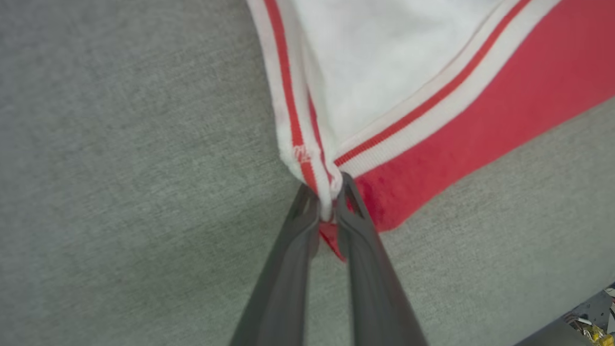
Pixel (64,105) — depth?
Around 9.0 centimetres
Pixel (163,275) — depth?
Around 10.8 centimetres
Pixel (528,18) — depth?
Around 9.6 centimetres
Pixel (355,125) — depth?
Around 10.0 centimetres
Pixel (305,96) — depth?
Around 9.5 centimetres
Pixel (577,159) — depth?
Around 12.0 centimetres
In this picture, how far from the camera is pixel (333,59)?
Around 9.3 centimetres
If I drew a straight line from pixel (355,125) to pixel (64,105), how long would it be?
Around 10.6 centimetres
